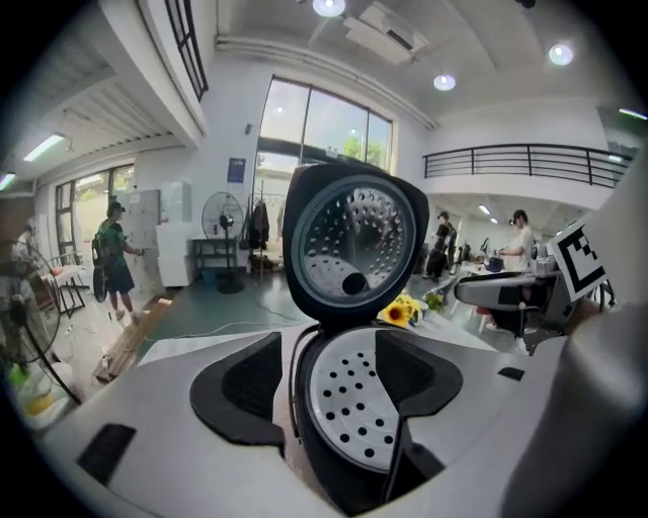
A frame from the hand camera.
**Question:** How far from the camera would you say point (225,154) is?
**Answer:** Somewhere near 2.09 m.

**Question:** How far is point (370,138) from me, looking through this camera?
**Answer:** About 3.45 m.

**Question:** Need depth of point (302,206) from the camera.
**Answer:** Estimated at 0.19 m.

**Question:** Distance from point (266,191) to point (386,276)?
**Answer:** Approximately 3.16 m.

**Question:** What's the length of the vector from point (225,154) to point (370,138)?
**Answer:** It comes to 3.53 m.

